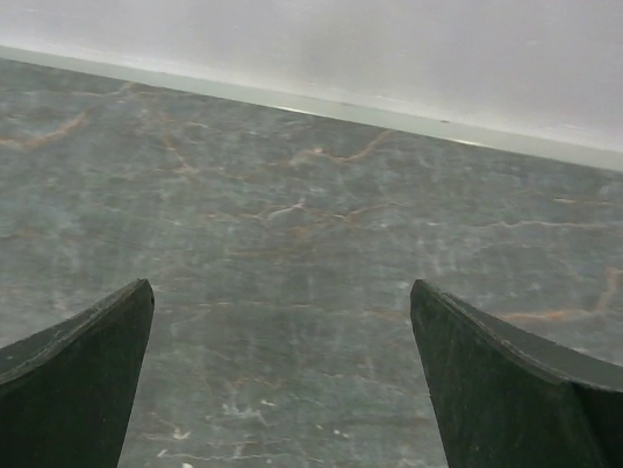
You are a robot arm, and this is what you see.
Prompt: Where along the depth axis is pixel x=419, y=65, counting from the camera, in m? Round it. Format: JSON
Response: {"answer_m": 0.43}

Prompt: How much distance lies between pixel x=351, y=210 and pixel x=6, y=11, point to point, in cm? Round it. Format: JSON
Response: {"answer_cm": 48}

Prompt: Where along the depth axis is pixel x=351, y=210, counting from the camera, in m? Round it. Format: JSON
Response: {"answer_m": 0.43}

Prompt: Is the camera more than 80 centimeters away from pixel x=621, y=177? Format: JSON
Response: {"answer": false}

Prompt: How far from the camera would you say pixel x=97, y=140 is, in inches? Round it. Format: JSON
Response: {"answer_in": 19}

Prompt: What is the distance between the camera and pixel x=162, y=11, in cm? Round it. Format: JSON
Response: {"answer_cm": 46}

